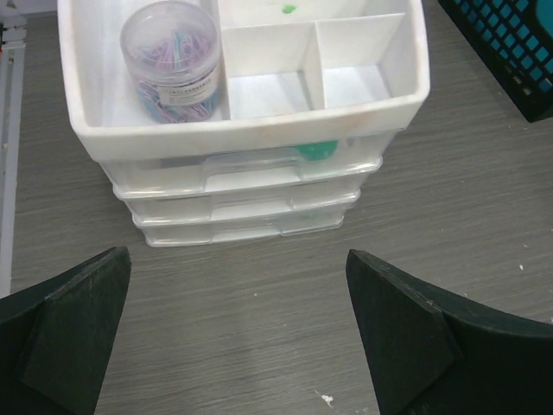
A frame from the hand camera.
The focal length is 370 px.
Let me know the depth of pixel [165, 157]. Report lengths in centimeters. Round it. 25
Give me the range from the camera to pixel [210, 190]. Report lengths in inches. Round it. 12
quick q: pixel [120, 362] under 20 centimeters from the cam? No
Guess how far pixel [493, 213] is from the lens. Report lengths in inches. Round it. 19
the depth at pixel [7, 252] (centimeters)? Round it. 41
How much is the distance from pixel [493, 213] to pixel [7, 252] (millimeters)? 592
